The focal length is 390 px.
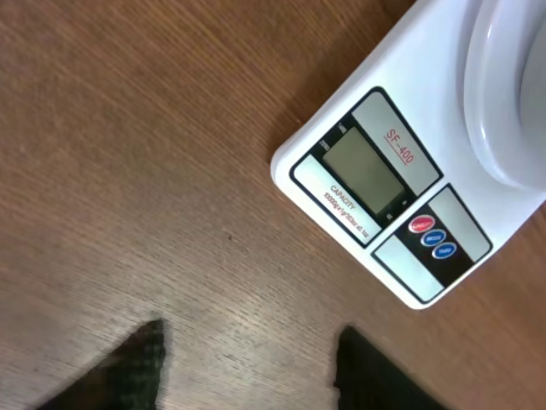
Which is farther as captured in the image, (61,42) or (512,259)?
(512,259)

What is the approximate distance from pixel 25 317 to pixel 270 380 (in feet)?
0.48

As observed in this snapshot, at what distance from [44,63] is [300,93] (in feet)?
0.35

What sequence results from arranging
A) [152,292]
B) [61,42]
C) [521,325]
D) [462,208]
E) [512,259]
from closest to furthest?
[61,42]
[152,292]
[462,208]
[512,259]
[521,325]

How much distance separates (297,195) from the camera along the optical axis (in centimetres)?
18.3

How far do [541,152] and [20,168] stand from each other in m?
0.22

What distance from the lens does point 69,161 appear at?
0.15m

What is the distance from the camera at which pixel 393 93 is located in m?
0.17

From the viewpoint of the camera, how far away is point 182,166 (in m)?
0.17

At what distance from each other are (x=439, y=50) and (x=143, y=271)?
16.9cm

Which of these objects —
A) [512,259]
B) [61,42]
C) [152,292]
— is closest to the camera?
[61,42]

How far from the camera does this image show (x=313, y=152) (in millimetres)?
175

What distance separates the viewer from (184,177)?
0.17 meters

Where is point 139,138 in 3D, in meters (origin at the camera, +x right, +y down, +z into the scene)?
(-0.056, -0.028, 0.160)

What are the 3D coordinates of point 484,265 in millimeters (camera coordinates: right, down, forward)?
(152, 44, 282)

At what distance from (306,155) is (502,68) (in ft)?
0.30

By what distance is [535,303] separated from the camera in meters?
0.33

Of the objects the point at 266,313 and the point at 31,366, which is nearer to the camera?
the point at 31,366

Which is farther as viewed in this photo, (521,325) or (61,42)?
(521,325)

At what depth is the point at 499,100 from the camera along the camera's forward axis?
6.96 inches

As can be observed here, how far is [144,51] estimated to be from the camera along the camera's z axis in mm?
149

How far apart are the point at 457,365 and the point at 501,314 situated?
0.05 meters

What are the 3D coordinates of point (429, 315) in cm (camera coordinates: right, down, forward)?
(11.1, 7.9, 27.9)
